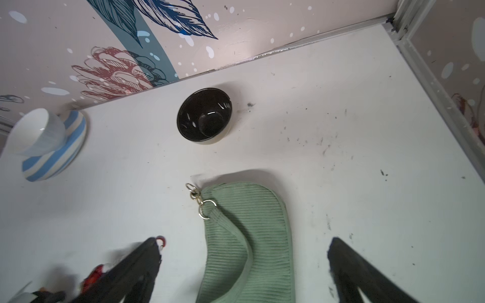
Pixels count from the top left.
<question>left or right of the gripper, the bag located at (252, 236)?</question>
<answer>right</answer>
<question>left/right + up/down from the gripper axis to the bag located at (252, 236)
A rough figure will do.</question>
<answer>right 13 millimeters and down 159 millimeters</answer>
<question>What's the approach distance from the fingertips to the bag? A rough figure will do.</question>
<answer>131 millimeters</answer>
